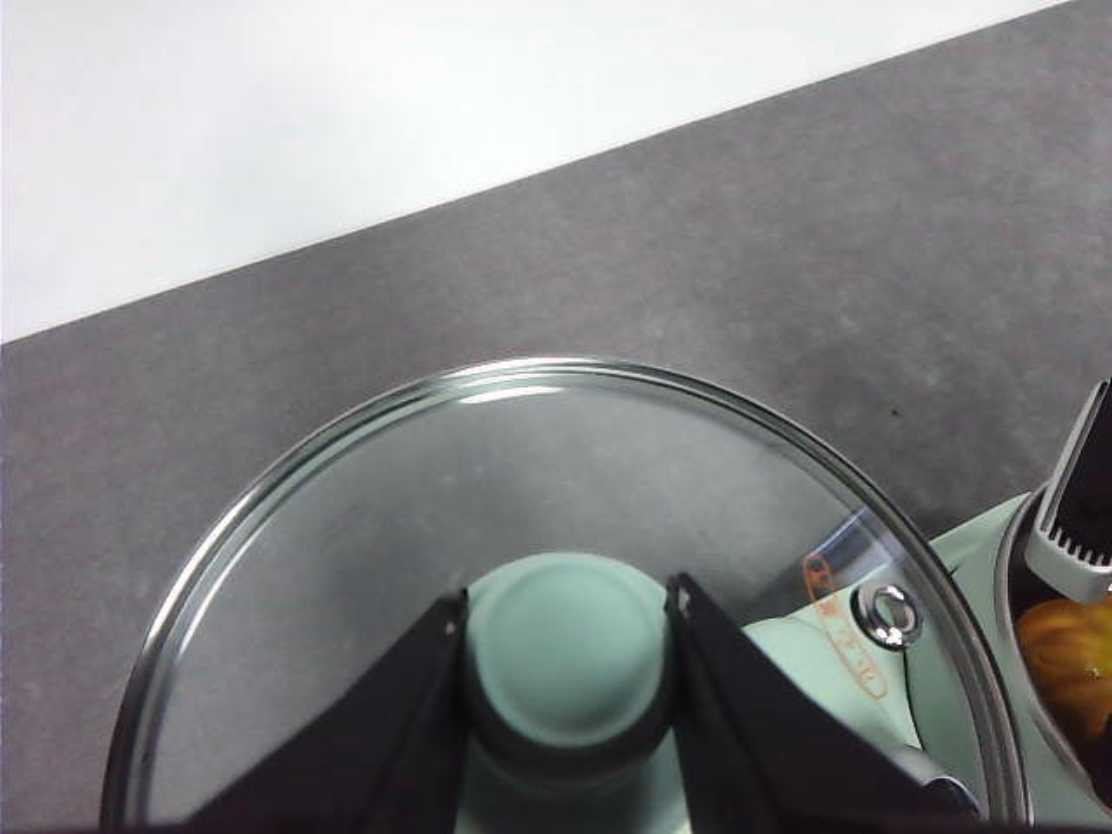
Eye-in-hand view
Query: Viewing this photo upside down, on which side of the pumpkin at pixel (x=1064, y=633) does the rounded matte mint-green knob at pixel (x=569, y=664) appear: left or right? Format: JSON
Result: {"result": "right"}
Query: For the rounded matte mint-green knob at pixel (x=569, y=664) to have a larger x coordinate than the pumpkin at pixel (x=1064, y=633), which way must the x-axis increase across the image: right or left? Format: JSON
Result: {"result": "left"}
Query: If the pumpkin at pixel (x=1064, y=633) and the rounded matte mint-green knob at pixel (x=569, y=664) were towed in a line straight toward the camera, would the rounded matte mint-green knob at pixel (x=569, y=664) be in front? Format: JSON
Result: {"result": "yes"}
